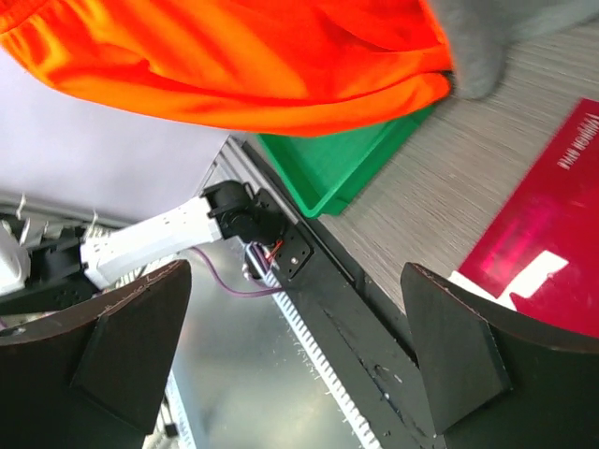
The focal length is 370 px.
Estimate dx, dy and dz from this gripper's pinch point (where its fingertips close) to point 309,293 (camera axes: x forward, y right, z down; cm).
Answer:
(44.3, 1.6, 9.4)

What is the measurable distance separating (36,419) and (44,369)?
0.010 m

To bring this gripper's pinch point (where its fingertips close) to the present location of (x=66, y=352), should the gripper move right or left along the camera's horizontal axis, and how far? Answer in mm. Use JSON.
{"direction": "left", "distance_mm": 43}

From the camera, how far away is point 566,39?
0.414m

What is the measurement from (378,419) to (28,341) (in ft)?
1.593

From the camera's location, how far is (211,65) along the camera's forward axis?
35.3cm

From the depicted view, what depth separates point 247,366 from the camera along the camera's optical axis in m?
0.655

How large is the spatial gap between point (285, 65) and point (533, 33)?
31.2 centimetres

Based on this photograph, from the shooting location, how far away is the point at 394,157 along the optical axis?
0.540 metres

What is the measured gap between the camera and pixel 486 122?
456 mm

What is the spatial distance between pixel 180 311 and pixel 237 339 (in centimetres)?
58.8

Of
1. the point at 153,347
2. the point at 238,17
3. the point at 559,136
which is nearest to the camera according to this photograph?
the point at 153,347

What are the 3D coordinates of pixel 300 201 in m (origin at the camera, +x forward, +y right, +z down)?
(0.565, 0.000, -0.035)

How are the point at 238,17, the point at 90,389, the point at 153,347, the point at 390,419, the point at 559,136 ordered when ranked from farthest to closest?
the point at 390,419, the point at 559,136, the point at 238,17, the point at 153,347, the point at 90,389

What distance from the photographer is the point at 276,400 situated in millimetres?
590

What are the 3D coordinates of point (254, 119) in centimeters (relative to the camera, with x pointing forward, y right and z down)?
(39.0, -5.0, -11.2)

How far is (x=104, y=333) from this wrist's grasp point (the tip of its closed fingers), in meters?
0.078

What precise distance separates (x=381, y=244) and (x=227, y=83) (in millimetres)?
298

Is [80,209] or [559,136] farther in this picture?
[80,209]

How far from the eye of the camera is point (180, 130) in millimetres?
805

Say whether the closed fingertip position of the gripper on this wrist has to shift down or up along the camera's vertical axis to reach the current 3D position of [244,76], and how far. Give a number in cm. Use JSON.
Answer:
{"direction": "up", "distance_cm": 16.8}

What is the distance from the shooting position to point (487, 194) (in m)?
0.436

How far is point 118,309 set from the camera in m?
0.090

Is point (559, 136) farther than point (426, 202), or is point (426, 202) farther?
point (426, 202)

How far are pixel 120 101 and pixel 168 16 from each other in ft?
0.291

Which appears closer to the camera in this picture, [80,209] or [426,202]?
[426,202]

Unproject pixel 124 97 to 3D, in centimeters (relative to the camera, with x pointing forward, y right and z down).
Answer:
(34.0, -16.5, -11.8)
